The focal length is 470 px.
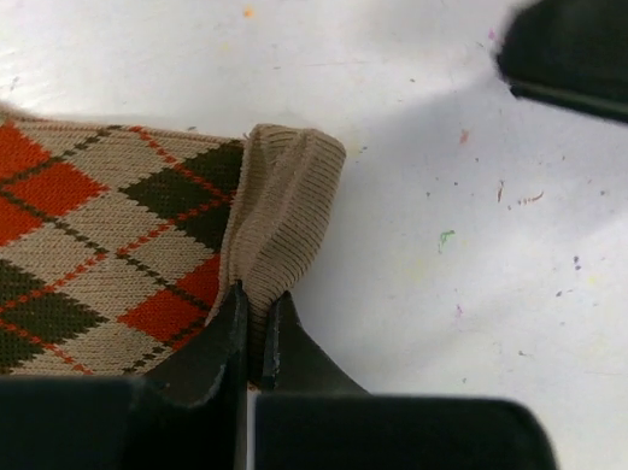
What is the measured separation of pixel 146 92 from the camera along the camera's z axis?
0.146 meters

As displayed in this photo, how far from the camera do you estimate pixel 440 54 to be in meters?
0.183

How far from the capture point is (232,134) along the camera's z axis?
15.6 cm

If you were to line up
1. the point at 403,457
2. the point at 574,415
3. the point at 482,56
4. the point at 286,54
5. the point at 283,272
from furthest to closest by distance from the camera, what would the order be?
1. the point at 574,415
2. the point at 482,56
3. the point at 286,54
4. the point at 283,272
5. the point at 403,457

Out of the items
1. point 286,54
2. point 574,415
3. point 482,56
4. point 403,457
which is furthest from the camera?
point 574,415

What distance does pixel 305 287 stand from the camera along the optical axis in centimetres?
16.8

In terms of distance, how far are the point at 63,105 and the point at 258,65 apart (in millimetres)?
63

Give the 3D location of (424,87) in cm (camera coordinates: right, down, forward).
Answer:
(4.2, -5.6, 18.1)

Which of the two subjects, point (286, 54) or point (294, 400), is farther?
point (286, 54)

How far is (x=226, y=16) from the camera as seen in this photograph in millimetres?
154

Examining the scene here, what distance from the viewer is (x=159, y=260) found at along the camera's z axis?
0.473 feet

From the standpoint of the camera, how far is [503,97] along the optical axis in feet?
0.637

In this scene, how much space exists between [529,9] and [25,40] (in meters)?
0.133

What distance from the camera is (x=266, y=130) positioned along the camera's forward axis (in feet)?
0.497

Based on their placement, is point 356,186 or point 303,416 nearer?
point 303,416

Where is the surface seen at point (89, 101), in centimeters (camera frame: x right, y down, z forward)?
(-6.9, -4.1, 14.0)

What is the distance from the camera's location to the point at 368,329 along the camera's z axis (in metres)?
0.178

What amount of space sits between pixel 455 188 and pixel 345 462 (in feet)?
0.558

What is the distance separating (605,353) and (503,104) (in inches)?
4.92

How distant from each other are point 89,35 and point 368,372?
0.149 meters

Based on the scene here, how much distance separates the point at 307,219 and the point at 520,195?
107 millimetres

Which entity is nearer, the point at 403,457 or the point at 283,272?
the point at 403,457

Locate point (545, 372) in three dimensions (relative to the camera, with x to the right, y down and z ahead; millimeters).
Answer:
(101, 60, 210)
